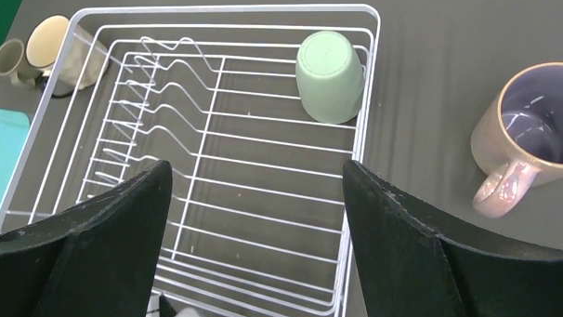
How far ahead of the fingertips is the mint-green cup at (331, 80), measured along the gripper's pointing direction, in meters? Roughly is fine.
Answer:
0.17 meters
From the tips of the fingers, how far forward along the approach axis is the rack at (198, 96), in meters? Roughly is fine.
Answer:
0.28 meters
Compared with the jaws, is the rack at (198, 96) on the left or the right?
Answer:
left
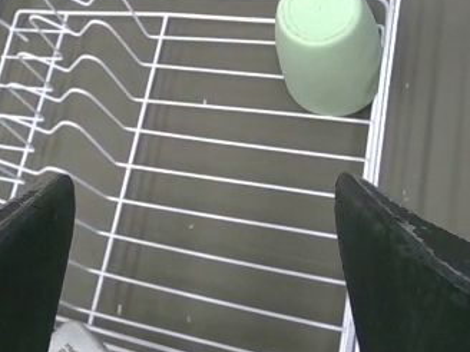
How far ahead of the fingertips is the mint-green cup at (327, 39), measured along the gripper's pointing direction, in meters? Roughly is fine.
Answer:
0.17 meters
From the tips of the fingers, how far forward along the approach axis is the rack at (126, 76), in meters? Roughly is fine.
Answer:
0.28 meters
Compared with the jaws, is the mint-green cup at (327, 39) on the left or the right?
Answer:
right
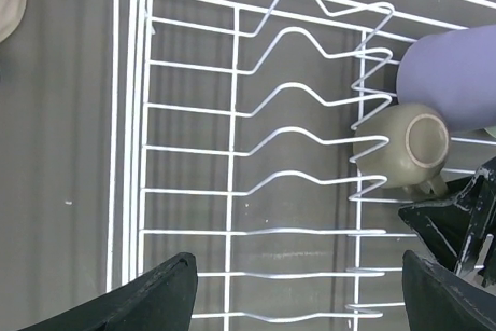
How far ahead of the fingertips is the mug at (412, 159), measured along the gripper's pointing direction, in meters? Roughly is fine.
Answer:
0.14 meters
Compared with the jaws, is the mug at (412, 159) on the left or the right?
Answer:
right
